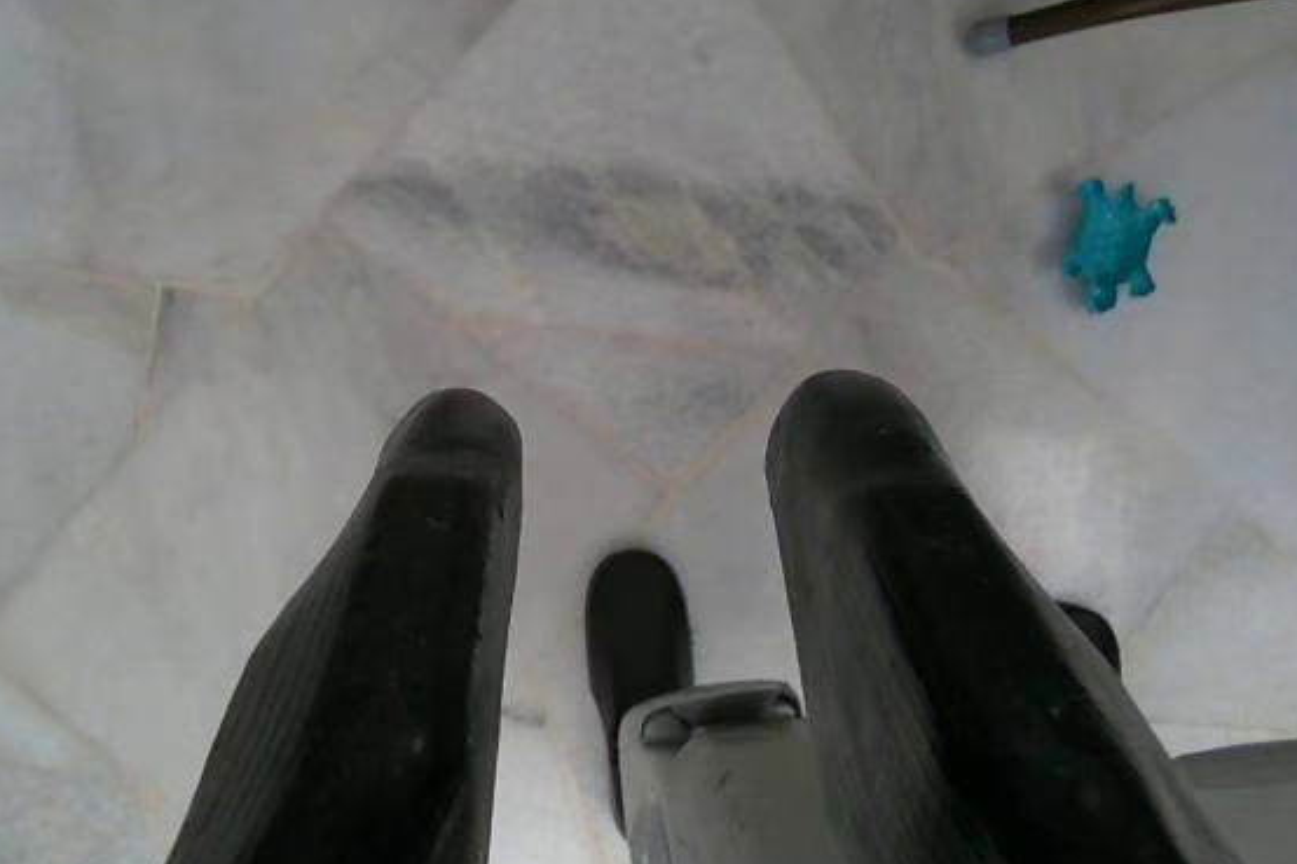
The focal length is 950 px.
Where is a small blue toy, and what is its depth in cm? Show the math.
Pixel: (1117, 242)
Endpoints: (1104, 313), (1130, 187)
Apparent span = √((1130 - 1104)² + (313 - 187)²) = 129 px
Real span ≈ 9.1 cm
Distance = focal length · real span / apparent span = 950 · 9.1 / 129 = 67.0 cm
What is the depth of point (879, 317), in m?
0.670
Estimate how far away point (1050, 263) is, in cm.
67.2
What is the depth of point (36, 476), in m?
0.659
